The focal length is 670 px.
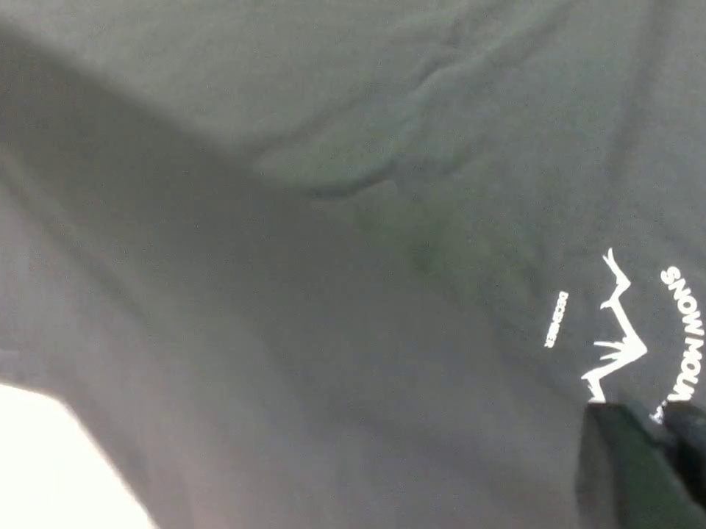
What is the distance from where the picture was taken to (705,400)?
0.305 m

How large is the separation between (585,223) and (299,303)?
14.9 cm

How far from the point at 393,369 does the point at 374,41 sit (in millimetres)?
180

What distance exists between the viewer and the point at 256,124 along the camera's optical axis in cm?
35.7

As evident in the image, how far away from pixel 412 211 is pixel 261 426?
5.05 inches

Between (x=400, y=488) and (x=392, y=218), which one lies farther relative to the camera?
(x=392, y=218)

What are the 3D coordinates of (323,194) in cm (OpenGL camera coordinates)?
(-1.5, 3.6, -34.4)

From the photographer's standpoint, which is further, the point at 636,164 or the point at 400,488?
the point at 636,164

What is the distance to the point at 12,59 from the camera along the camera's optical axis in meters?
0.373

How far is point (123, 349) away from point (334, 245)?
0.112 m

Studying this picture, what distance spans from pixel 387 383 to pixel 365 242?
0.236ft

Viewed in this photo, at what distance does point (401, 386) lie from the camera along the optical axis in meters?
0.314

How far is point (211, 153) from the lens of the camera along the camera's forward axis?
0.353 m

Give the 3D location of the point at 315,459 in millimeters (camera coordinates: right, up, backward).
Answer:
(-17, -90, -307)

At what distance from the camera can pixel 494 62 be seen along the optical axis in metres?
0.361

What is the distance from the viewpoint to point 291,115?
0.357 metres

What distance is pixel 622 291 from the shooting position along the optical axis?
0.322 m

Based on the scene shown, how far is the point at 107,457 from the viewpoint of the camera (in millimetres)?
312

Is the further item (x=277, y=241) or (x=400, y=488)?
(x=277, y=241)

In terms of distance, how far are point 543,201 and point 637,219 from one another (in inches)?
1.90

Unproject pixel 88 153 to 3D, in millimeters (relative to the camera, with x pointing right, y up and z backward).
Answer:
(-136, 57, -356)
